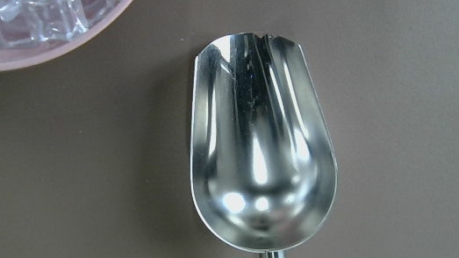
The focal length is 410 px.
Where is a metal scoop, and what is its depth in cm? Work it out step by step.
Location: (262, 163)
Opposite edges: (195, 203), (332, 203)
Span in pixels = 332 - 195 = 137 px
Actual span ≈ 9.1 cm
Distance from the camera = focal length × actual span / span in pixels = 410 × 9.1 / 137 = 27.2 cm
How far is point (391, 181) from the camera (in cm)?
31.5
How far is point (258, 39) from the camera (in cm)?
27.6
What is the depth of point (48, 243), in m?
0.320
